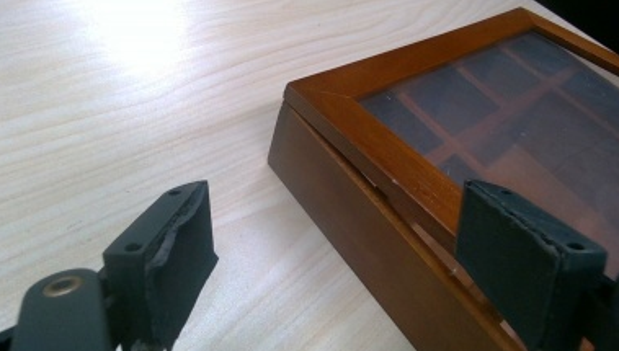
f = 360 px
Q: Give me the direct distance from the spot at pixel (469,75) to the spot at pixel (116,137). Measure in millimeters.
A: 230 mm
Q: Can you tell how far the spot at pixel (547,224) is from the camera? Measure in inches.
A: 2.8 in
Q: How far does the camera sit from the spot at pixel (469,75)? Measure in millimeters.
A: 247 mm
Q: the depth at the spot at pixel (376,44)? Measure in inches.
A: 13.0 in
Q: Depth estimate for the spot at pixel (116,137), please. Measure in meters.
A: 0.199 m
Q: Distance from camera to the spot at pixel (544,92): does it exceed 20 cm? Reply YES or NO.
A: YES
